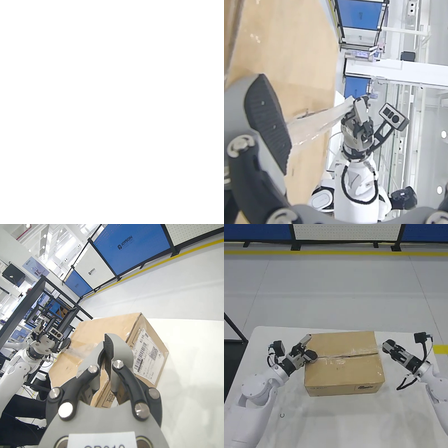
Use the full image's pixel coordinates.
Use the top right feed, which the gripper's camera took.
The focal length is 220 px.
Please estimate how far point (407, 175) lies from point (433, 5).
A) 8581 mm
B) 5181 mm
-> B)
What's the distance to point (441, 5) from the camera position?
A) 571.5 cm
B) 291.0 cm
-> A)
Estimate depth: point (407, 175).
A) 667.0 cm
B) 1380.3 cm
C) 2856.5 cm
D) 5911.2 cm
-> A)
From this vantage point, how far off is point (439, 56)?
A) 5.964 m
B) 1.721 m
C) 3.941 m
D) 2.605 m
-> A)
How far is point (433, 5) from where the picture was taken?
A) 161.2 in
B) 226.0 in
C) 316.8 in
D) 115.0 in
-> B)
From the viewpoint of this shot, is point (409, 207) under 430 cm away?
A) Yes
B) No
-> A)
